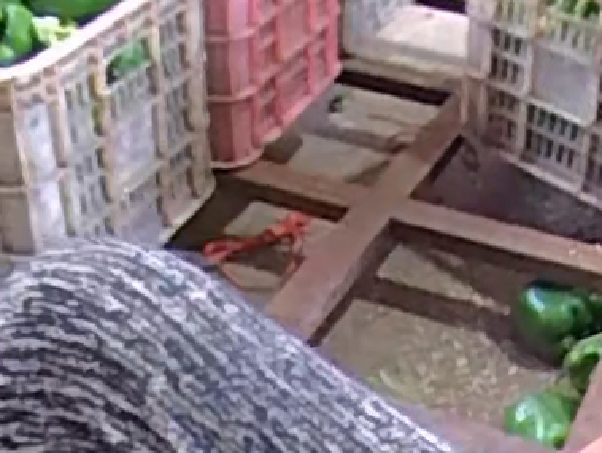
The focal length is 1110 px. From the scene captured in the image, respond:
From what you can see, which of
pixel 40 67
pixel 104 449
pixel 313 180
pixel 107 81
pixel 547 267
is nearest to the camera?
pixel 104 449

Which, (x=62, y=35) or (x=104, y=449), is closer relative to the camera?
(x=104, y=449)

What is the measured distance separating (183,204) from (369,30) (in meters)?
0.600

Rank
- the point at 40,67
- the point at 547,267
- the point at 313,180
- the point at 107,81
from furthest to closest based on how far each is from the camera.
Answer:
1. the point at 313,180
2. the point at 547,267
3. the point at 107,81
4. the point at 40,67

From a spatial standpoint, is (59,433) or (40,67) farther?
(40,67)

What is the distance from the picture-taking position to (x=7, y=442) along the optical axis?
1.468ft

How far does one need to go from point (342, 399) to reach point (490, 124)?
1076mm

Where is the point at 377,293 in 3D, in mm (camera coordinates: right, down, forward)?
(91, 79, 1311)

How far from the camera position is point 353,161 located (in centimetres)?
155.8

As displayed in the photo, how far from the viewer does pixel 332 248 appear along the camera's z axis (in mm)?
1237

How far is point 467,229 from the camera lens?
1272mm

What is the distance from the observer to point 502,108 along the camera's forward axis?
1.380 metres

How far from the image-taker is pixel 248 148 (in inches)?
54.14

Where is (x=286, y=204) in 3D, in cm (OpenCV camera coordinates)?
(-1.7, -2.7, 139.2)

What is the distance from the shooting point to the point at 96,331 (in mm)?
432

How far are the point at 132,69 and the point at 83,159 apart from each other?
0.377ft

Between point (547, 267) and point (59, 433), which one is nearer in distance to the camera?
point (59, 433)

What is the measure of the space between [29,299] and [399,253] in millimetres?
934

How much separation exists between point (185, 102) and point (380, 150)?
447 millimetres

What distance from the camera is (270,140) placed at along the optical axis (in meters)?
1.432

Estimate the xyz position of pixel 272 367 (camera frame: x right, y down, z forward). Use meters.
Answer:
(-0.011, 0.056, 0.442)

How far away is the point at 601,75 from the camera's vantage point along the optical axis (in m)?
1.241

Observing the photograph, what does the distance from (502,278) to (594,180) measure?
6.43 inches
